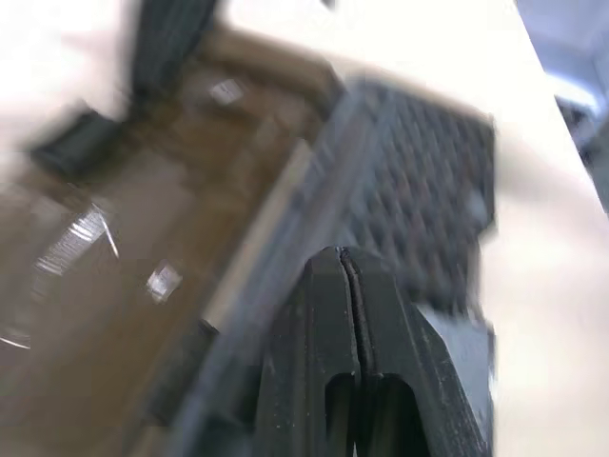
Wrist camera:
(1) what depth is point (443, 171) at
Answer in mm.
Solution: About 178 millimeters
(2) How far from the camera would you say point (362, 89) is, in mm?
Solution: About 204 millimeters
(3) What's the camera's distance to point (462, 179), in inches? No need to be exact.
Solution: About 7 inches
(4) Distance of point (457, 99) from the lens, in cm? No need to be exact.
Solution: About 24 centimeters
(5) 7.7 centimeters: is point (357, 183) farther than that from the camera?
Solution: Yes
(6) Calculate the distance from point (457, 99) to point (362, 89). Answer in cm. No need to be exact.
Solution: About 7 centimeters
